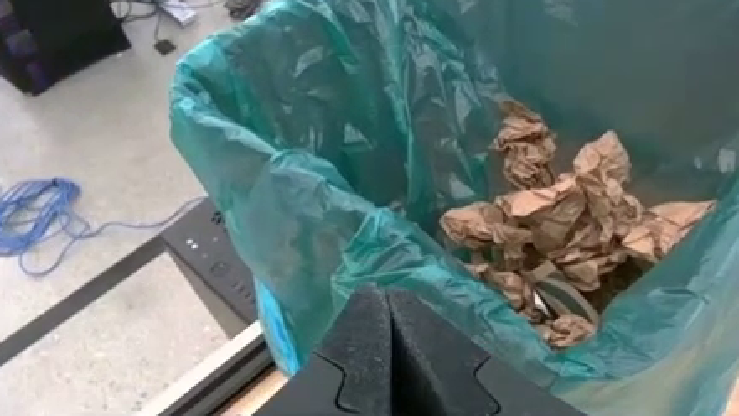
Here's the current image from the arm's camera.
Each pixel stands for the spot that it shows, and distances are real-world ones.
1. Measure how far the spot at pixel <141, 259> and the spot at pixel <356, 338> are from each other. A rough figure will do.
1.5 meters.
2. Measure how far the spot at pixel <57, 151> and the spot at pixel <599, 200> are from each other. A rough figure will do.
1.9 meters.
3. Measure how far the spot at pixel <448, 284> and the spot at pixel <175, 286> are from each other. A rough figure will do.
1.3 meters.
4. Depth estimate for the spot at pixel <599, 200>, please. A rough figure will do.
0.3 meters.
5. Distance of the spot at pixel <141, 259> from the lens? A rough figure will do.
1.4 meters.
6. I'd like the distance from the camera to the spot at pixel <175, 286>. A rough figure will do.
1.4 meters.
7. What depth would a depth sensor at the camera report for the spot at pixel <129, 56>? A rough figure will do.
2.1 meters.
